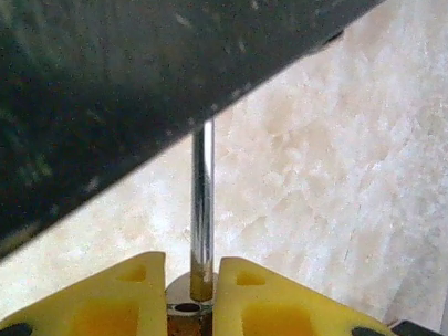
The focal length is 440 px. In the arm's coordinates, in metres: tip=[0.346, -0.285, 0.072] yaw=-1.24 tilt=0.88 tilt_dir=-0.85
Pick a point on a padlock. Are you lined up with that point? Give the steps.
Padlock: at (201, 184)
Going straight down, the gripper lands at: (191, 279)
Error right in the picture ~ -0.002 m
Error up in the picture ~ 0.023 m
Picture right, in the arm's axes = (cos(yaw), sin(yaw)) = (cos(-1.24), sin(-1.24)) = (0.325, -0.946)
Picture up, in the arm's axes = (-sin(yaw), cos(yaw)) = (0.946, 0.325)
Move = error right * picture right + error up * picture up = -0.002 * (0.325, -0.946) + 0.023 * (0.946, 0.325) = (0.021, 0.009) m
Goal = tip + move = (0.346, -0.285) + (0.021, 0.009) = (0.367, -0.276) m
Length of the move = sqrt(0.021**2 + 0.009**2) = 0.023 m
Lined up (within 0.02 m)? 0.023 >= 0.02, so no
